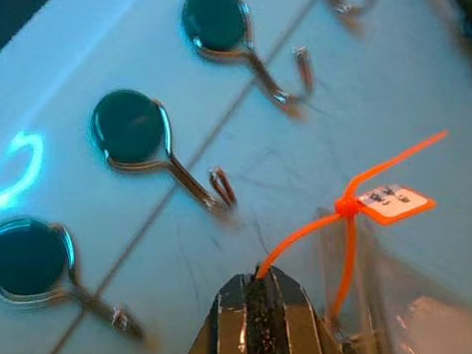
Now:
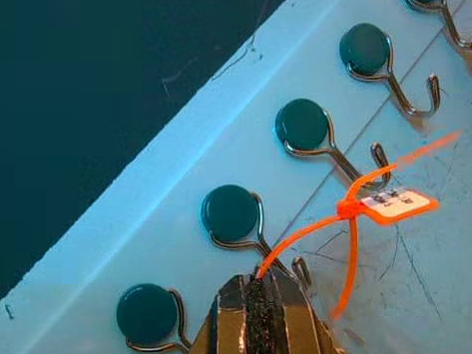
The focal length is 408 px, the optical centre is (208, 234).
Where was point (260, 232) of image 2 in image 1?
[170, 151]
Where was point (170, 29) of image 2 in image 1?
out of view
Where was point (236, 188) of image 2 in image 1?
[136, 95]
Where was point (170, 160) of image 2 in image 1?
[47, 60]
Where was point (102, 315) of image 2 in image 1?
out of view
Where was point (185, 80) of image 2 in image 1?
out of view
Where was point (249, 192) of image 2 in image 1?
[154, 102]
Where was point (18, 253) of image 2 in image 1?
out of view
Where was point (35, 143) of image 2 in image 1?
out of view
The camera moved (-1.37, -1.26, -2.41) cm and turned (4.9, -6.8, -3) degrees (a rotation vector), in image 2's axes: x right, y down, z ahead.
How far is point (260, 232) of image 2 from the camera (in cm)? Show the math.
In image 1: (170, 151)
Lens distortion: small
Corrected for the turn = (170, 151) rotated by (-4.9, 6.8, 3) degrees = (222, 186)
Shift in y = 186 - 232 = -46 px
Pixels from centre = 186 - 234 = -48 px
Depth = (focal length · move down - pixels from centre · move ahead) / shift = (408 · (-1.26) - (-48) · (-2.41)) / (-46) = (-514.08 - 115.68) / (-46) = -629.76 / (-46) = 13.7 cm
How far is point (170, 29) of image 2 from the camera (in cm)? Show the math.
In image 1: out of view, so can't triangulate
Estimated depth ≈ 14.3 cm
